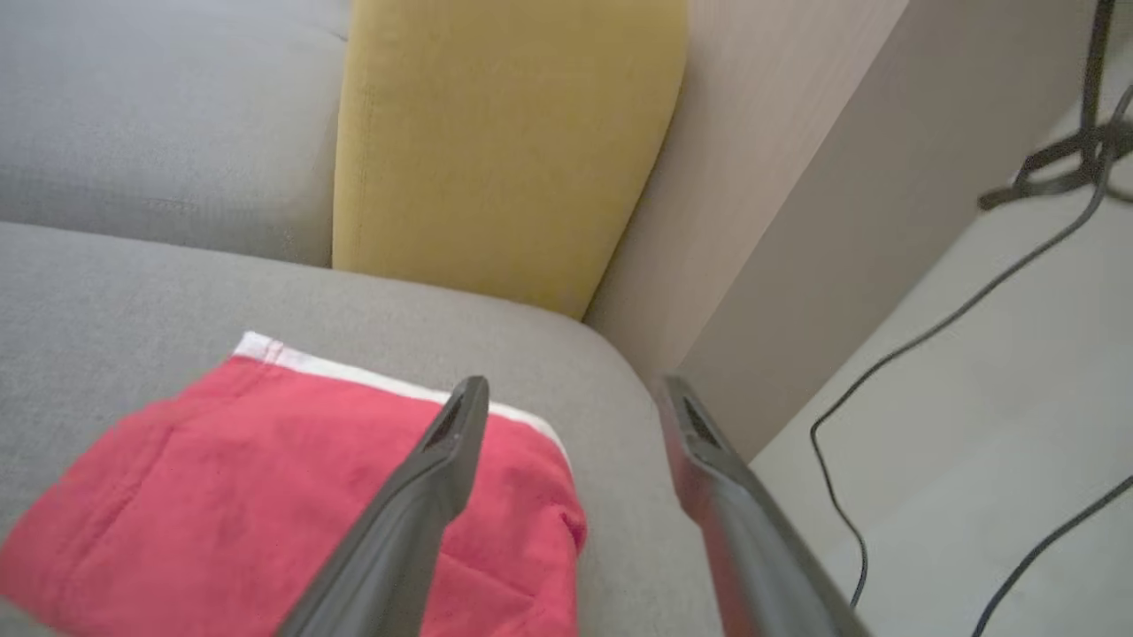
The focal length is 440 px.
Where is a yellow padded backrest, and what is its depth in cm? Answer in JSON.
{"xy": [505, 132], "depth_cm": 39.5}
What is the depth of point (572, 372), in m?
0.393
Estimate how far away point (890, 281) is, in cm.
47.1
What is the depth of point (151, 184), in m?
0.398
